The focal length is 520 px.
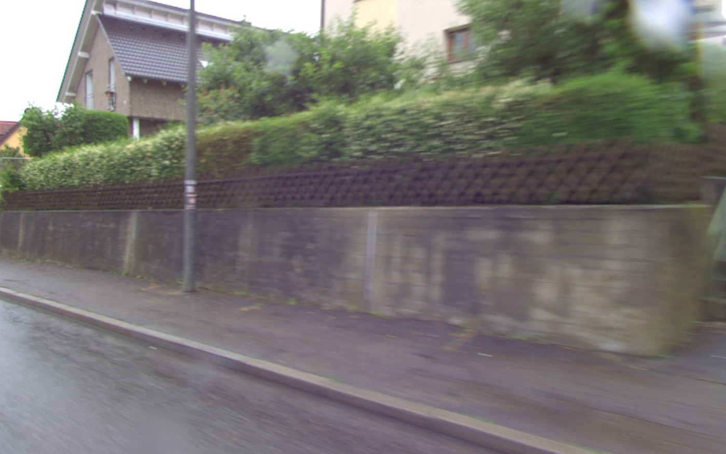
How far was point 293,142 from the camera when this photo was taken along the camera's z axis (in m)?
7.52

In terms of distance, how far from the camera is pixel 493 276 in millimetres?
5466

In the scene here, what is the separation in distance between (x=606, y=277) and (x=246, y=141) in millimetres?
5663

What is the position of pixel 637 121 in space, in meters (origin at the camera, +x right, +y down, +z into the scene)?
(2.50, -0.94, 4.85)

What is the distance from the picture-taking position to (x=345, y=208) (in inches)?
276

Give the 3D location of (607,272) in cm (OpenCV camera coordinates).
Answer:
(220, 39, 484)

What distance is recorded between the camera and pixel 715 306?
5677 mm

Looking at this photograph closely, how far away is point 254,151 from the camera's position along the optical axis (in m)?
7.98

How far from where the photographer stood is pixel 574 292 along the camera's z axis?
499 cm

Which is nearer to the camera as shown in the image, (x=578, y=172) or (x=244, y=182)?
(x=578, y=172)

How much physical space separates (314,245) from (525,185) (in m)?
2.87

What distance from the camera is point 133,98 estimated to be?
2035 cm

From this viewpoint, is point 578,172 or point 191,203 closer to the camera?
point 578,172

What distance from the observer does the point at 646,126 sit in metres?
4.82

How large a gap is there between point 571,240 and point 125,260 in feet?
27.6

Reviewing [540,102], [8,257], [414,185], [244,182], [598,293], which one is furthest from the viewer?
[8,257]

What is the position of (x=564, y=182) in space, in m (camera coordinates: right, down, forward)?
(1.96, -0.42, 5.18)

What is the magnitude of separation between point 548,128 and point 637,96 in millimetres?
815

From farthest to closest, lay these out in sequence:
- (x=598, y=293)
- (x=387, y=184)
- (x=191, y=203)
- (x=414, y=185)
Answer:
(x=191, y=203) > (x=387, y=184) > (x=414, y=185) > (x=598, y=293)

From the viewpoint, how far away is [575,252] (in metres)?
5.00

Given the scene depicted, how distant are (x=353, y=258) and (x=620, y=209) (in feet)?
9.98

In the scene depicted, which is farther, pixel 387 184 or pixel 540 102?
pixel 387 184

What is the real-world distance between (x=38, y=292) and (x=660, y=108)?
9778 mm
